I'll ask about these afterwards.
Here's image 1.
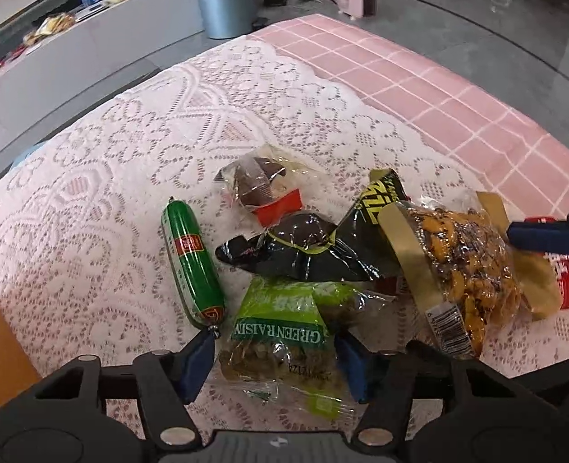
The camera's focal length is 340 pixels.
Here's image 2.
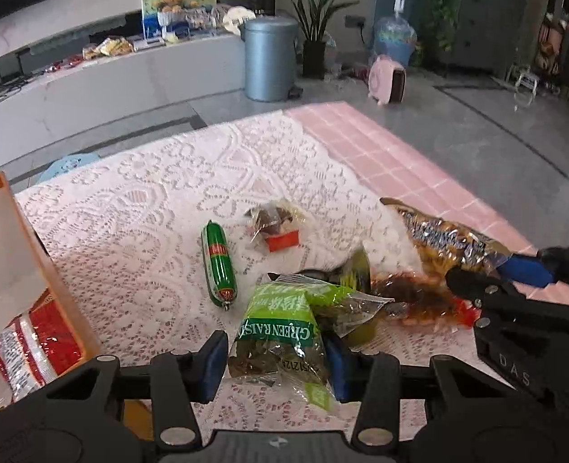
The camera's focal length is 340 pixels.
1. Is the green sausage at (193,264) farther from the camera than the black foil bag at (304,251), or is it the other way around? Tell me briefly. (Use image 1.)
The green sausage.
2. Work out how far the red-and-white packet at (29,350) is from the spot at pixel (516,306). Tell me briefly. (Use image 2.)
About 11.1 inches.
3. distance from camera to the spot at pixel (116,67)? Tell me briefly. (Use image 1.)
Around 48.0 inches.
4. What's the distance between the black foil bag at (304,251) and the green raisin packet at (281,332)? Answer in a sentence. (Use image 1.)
The distance is about 1.4 inches.
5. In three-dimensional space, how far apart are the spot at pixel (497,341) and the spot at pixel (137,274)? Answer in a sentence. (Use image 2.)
I get 10.6 inches.
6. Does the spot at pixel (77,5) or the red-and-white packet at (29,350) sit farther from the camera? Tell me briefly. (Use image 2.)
The spot at pixel (77,5), by depth.
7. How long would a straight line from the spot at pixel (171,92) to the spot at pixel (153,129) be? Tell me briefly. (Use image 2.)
Around 10.7 inches, point to point.
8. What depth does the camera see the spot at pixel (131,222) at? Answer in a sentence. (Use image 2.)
I'd estimate 12.5 inches.
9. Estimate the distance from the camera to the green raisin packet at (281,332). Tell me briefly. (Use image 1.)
4.8 inches or so.
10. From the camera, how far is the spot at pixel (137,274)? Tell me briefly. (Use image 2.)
Somewhere near 10.8 inches.
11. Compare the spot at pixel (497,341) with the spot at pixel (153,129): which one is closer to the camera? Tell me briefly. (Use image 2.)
The spot at pixel (497,341), by the look of it.
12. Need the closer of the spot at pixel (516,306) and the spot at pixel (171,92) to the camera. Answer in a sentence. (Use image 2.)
That would be the spot at pixel (516,306).
